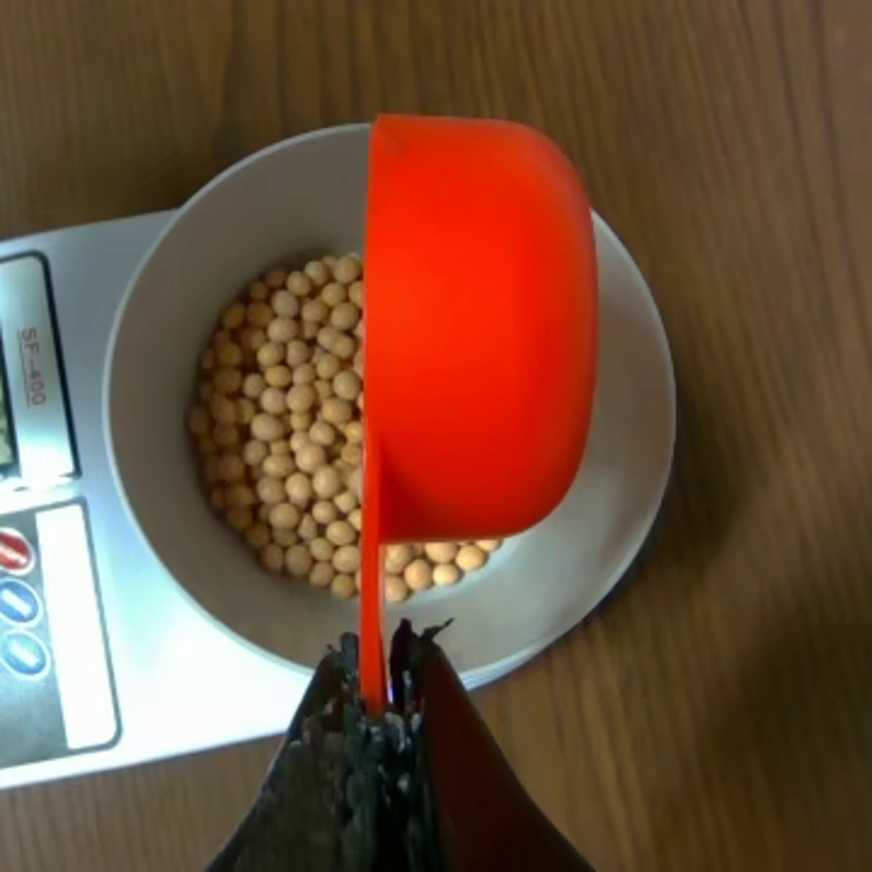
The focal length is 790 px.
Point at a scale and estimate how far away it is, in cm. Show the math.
Pixel: (69, 669)
Edge pixels: (6, 243), (119, 767)
Size in the image = sqrt((119 - 6)**2 + (767 - 243)**2) = 536 px
Actual size ~ 15.0 cm
Depth = focal length * actual size / size in the image = 790 * 15.0 / 536 = 22.1 cm
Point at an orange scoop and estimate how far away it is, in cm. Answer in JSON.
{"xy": [478, 245], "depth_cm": 9.5}
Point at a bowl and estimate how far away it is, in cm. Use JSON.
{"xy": [274, 214], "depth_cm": 17.9}
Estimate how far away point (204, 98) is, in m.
0.253
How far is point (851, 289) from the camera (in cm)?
25.9
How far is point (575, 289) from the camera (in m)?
0.098
